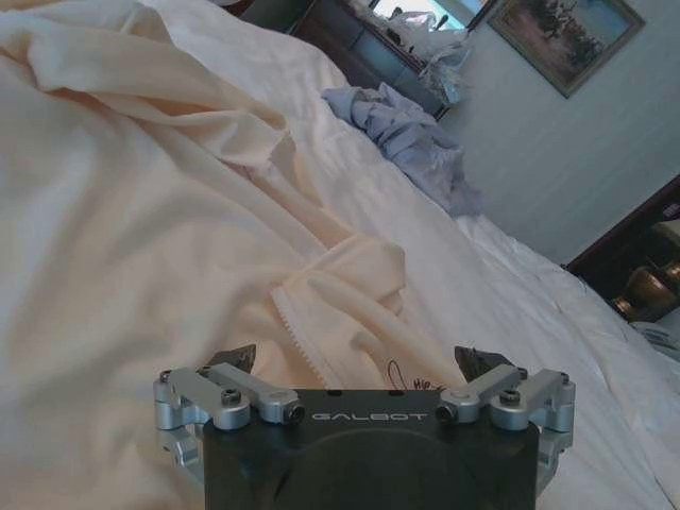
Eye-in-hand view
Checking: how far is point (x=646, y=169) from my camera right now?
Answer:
about 2.93 metres
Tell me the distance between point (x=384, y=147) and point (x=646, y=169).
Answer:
about 2.93 metres
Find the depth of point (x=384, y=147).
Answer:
about 0.93 metres
